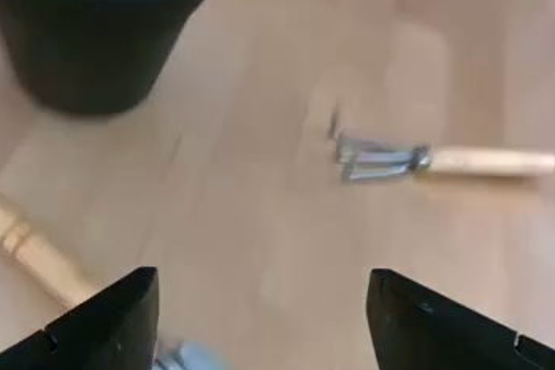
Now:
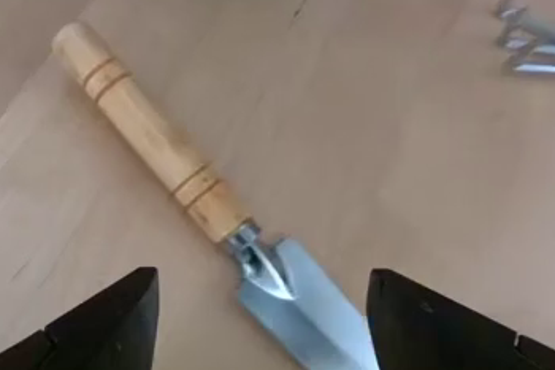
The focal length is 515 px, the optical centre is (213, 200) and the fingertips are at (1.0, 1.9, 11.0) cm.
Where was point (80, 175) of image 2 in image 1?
[4, 316]
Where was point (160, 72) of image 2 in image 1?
[65, 221]
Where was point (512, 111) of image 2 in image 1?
[352, 211]
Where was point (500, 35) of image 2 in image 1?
[334, 153]
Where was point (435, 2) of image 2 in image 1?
[280, 134]
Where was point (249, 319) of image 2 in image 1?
out of view
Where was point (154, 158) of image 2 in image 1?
[64, 291]
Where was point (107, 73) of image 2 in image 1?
[18, 231]
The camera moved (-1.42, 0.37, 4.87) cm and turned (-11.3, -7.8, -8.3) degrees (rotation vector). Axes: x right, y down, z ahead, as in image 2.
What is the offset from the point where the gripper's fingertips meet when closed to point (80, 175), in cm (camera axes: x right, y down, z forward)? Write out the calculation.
Match in image 1: (4, 316)
Lens distortion: small, but there's too little parallax to triangulate reliably
Depth by eye ≈ 19.2 cm
Right of the camera = (x - centre x) * depth / focal length = (80 - 213) * 19.2 / 515 = -5.0 cm
Down from the camera = (y - centre y) * depth / focal length = (175 - 200) * 19.2 / 515 = -0.9 cm
Offset = (right, down, depth) - fingertips = (-5.0, -0.9, 19.2) - (1.0, 1.9, 11.0) = (-6.0, -2.8, 8.2) cm
Between the fingers? no
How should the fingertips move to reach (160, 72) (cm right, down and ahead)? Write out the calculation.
Match in image 1: (65, 221)
Lens distortion: small
With the camera's turn undone = (65, 221) rotated by (11.3, 7.8, 8.3) degrees = (143, 103)
Disparity in y = 103 - 72 = 31 px
Pixels from centre = 103 - 200 = -97 px
Depth = (focal length * move down - pixels from centre * move ahead) / disparity = (515 * 0.37 - (-97) * 4.87) / 31 = (190.55 - (-472.39)) / 31 = 662.94 / 31 = 21.4 cm
Right of the camera = (x - centre x) * depth / focal length = (160 - 213) * 21.4 / 515 = -2.2 cm
Down from the camera = (y - centre y) * depth / focal length = (72 - 200) * 21.4 / 515 = -5.3 cm
Offset = (right, down, depth) - fingertips = (-2.2, -5.3, 21.4) - (1.0, 1.9, 11.0) = (-3.2, -7.2, 10.4) cm
Between the fingers? no
